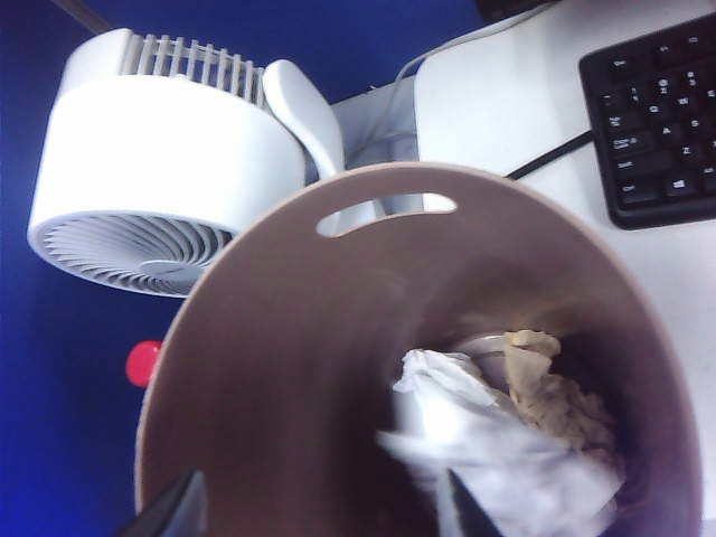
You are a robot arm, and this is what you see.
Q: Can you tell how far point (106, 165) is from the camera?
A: 13 in
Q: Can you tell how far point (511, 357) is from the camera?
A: 14 in
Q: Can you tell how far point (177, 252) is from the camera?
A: 15 in
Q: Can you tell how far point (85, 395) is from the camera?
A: 17 in
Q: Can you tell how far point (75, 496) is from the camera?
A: 16 in
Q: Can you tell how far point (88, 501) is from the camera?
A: 16 in
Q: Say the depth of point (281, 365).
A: 11 in
